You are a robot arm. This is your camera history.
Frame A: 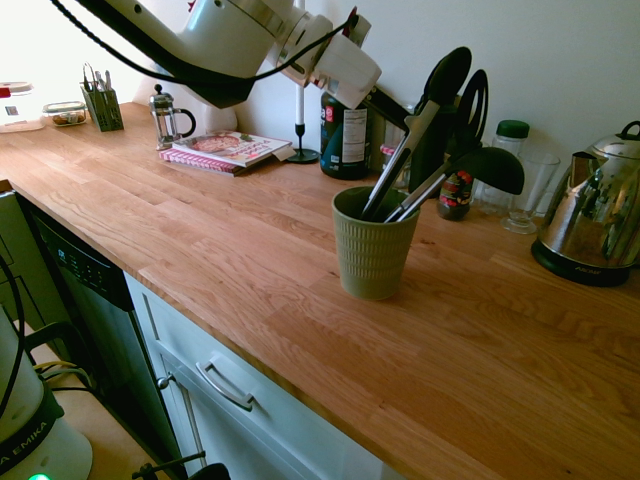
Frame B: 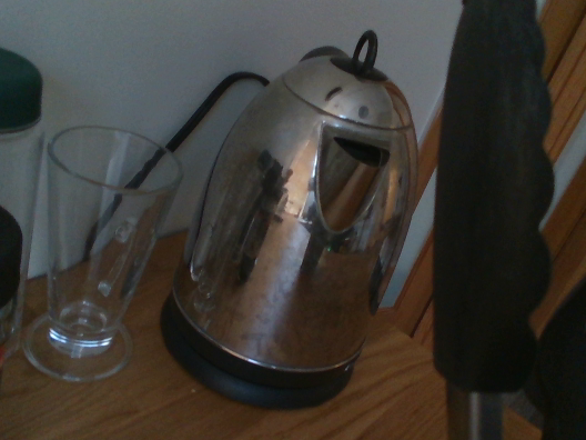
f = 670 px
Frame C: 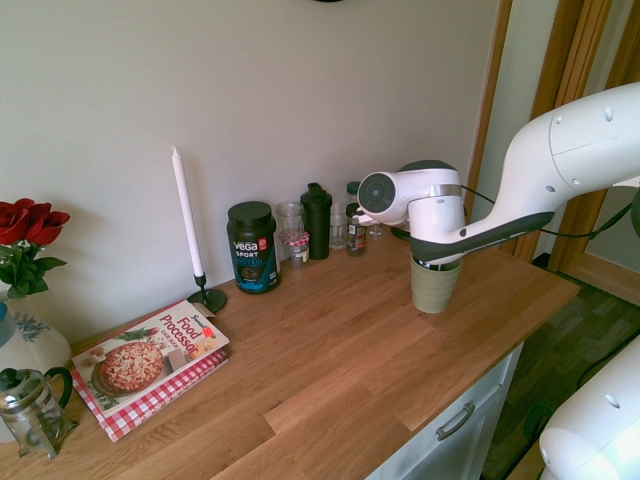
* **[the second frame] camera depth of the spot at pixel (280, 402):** 421 mm
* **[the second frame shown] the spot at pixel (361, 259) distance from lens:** 402 mm
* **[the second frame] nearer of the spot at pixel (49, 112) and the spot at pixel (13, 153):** the spot at pixel (13, 153)
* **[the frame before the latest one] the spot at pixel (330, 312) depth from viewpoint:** 413 mm
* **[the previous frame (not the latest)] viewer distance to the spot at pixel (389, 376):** 490 mm
